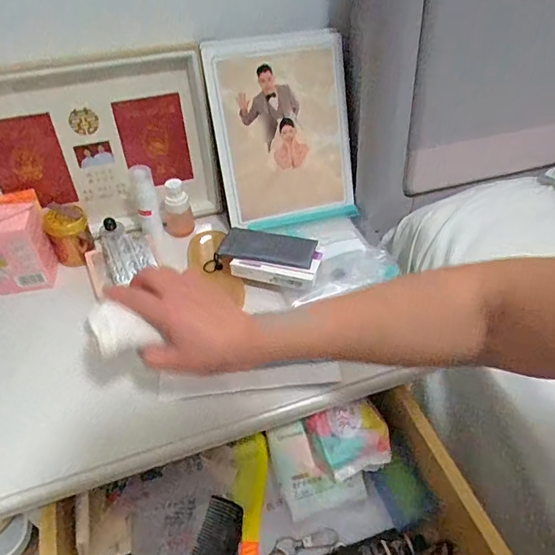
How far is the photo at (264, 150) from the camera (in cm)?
64.9
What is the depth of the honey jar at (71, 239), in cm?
62.3
